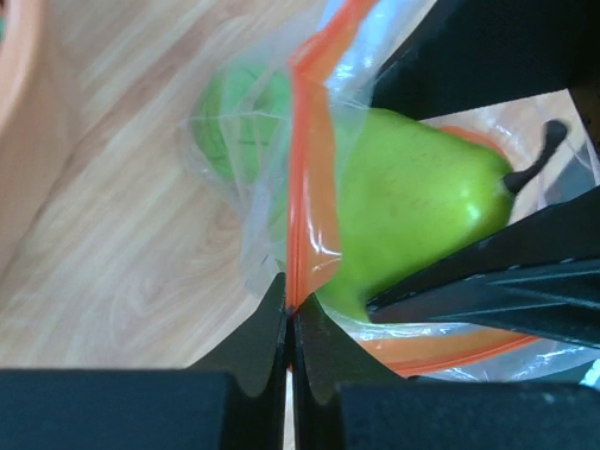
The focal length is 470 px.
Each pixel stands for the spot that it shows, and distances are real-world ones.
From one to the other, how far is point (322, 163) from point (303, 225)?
0.053 ft

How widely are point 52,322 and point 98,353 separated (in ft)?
0.11

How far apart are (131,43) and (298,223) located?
24.5cm

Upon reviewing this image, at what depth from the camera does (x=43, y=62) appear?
144mm

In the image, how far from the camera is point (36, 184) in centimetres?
21.7

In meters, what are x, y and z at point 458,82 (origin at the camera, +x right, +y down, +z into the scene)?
(0.054, -0.048, 0.157)

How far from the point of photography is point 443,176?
119 millimetres

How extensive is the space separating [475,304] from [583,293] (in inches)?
0.94

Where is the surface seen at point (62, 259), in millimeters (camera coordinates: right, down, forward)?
(-148, 22, 286)

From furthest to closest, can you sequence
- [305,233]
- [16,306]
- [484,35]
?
1. [16,306]
2. [484,35]
3. [305,233]

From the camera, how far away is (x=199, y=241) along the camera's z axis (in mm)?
306

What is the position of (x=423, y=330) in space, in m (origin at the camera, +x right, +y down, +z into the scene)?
(0.039, 0.033, 0.145)

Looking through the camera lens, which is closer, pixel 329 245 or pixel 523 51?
pixel 329 245

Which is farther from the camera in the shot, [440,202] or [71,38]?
[71,38]

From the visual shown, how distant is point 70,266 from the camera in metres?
0.29

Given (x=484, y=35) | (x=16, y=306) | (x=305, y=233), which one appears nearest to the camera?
(x=305, y=233)

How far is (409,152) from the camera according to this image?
12.5 cm

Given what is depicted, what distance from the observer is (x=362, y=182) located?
0.411 feet

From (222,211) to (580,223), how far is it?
0.798 ft

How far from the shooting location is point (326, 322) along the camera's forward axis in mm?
104

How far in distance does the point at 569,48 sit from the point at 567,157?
0.26 meters

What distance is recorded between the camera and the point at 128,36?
291 mm

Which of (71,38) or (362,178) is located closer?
(362,178)
